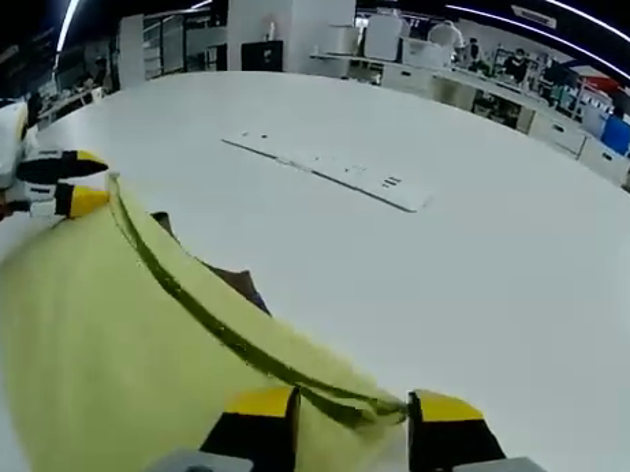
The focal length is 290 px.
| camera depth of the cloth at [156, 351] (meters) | 0.131 |
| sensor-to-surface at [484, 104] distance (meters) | 3.574 |
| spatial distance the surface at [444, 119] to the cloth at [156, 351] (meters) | 0.600 |
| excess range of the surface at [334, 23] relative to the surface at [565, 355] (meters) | 2.473 |
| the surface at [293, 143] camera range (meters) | 0.365 |
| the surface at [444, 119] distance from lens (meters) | 0.515 |
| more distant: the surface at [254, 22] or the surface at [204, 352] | surface at [254, 22] |
